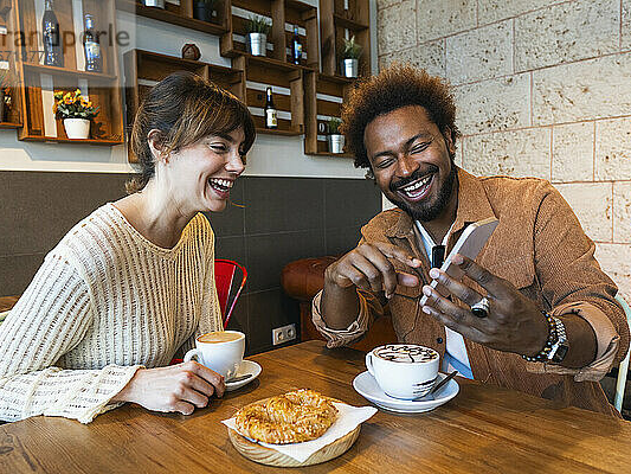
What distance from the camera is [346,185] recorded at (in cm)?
391

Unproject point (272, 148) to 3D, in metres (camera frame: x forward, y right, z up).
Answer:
(3.38, -0.29, 0.61)

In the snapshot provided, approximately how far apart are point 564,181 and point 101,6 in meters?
2.86

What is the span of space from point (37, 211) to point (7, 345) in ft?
5.14

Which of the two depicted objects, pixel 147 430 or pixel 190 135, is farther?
pixel 190 135

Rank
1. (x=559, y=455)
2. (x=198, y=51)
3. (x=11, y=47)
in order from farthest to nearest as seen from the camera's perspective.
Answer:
(x=198, y=51) > (x=11, y=47) > (x=559, y=455)

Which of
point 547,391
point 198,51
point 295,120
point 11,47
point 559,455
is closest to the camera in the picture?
point 559,455

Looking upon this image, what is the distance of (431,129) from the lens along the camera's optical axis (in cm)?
153

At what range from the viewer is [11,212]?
7.46 ft

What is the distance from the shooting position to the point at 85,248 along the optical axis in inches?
43.5

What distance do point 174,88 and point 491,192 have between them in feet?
3.21

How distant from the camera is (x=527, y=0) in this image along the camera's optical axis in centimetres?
317

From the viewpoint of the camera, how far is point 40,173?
2.37 metres

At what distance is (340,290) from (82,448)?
674 mm

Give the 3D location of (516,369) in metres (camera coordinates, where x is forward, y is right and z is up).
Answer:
(1.31, 0.54, -0.35)

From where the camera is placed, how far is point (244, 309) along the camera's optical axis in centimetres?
321

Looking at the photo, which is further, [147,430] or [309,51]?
[309,51]

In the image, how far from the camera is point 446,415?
90 centimetres

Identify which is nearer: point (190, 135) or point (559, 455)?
point (559, 455)

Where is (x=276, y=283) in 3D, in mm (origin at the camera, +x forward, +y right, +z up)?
(3405, -272, -326)

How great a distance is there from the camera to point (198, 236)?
4.87 feet

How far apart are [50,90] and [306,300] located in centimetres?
187

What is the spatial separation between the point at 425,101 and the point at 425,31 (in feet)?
8.20
